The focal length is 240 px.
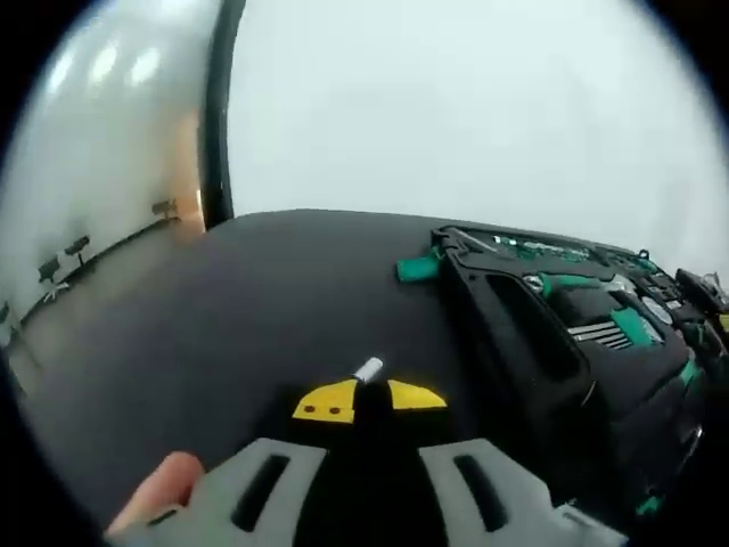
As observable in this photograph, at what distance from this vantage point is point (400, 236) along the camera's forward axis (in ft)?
1.141

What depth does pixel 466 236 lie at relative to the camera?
24.2 centimetres

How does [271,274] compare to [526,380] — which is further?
[271,274]

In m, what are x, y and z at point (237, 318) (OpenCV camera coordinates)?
(-0.102, 0.035, 0.165)

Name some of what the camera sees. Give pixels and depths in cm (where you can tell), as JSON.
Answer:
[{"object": "open toolbox", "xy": [570, 331]}, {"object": "dark desk", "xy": [262, 308], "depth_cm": 17.9}]

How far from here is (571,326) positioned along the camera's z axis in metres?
0.115

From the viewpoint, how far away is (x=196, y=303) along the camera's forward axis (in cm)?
17.6

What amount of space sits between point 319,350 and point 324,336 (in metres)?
0.013

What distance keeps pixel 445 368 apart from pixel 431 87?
0.487 m

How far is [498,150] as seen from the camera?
40.5 cm

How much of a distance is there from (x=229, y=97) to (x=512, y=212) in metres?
0.697

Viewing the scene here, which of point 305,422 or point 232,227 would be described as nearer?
point 305,422

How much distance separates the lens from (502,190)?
442mm

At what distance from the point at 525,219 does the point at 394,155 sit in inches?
12.99

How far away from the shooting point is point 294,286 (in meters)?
0.212

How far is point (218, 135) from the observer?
39.6cm

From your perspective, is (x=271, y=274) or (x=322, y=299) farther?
(x=271, y=274)

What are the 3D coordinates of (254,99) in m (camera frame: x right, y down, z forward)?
(-0.249, -0.376, 0.379)
